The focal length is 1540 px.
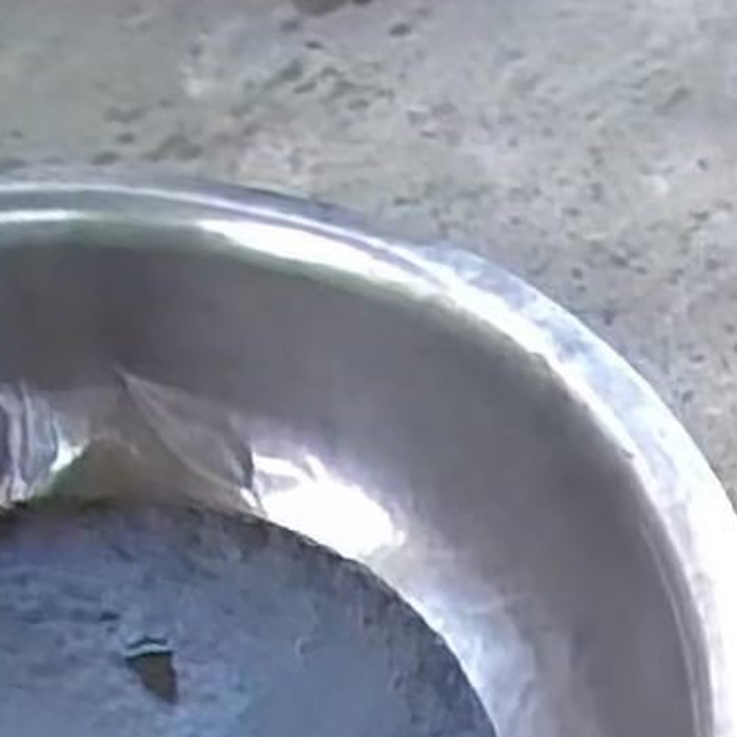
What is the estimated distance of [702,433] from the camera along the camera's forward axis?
0.722m

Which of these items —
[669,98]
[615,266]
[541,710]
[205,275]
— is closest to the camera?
[541,710]

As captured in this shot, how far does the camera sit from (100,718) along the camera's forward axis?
0.613m

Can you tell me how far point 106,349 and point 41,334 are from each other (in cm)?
2.8

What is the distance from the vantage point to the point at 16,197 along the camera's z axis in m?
0.659

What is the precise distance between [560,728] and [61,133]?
0.541 m

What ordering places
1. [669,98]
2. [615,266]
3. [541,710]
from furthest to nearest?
[669,98], [615,266], [541,710]

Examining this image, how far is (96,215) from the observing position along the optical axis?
0.652 meters

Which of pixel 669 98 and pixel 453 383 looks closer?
pixel 453 383

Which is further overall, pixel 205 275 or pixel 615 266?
pixel 615 266

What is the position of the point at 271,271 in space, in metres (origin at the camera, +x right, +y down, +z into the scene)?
(-0.040, -0.040, 0.646)

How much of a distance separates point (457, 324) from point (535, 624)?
11.9 cm

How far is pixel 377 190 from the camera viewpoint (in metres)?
0.888

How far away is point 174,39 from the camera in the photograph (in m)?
1.028

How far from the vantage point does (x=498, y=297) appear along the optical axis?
59.0 cm

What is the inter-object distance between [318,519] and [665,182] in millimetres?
324

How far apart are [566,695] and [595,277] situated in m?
0.295

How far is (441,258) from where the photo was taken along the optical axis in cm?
60.6

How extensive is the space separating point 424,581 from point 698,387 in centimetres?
18.9

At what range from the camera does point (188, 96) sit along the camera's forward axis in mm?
981

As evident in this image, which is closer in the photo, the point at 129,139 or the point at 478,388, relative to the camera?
the point at 478,388

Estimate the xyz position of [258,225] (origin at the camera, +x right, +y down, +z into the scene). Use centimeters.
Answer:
(-4.5, -5.9, 64.0)

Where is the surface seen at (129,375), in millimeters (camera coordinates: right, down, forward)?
(-103, 3, 685)
